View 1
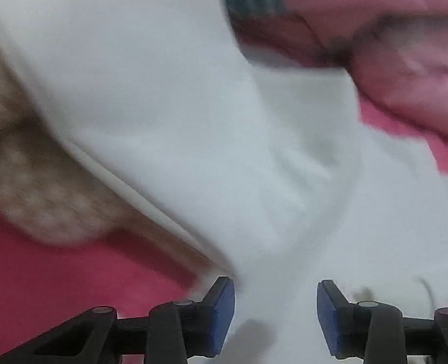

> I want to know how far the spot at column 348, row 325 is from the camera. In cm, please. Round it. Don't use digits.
ten centimetres
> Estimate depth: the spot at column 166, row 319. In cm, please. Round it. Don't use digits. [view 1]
nine centimetres
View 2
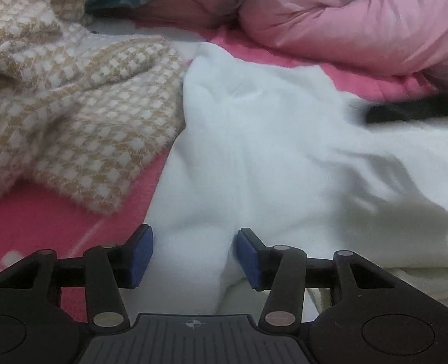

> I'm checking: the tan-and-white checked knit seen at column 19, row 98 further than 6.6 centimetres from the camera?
yep
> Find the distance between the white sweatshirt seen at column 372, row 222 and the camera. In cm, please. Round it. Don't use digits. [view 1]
twenty-six centimetres
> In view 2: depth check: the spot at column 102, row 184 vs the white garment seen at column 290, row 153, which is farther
the white garment seen at column 290, row 153
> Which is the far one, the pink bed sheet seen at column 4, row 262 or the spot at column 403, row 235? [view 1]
the spot at column 403, row 235
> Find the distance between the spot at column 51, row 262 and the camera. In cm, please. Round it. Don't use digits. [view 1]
seventeen centimetres
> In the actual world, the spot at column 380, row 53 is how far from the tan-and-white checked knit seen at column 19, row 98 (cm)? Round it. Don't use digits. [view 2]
forty-two centimetres
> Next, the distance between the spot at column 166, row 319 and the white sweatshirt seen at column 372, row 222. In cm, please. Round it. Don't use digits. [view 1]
twenty-one centimetres
